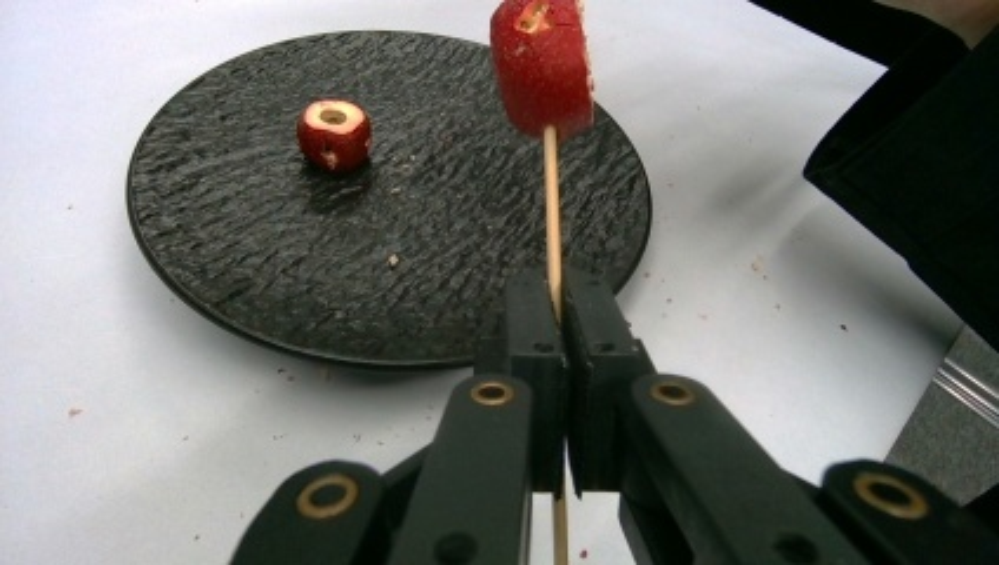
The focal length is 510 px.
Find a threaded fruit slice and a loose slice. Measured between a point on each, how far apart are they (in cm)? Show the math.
Threaded fruit slice: pixel (543, 64), depth ~ 9.0 cm
Loose slice: pixel (333, 133), depth ~ 20.9 cm
Offset across the image ~ 7.9 cm
Depth offset = 20.9 - 9.0 = 11.9 cm
Total distance = sqrt(offset across the image**2 + depth offset**2) = sqrt(7.9**2 + 11.9**2) = 14.3 cm
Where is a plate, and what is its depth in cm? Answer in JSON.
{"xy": [236, 257], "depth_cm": 17.6}
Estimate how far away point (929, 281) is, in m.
0.21
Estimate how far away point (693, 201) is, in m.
0.26
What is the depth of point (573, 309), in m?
0.09
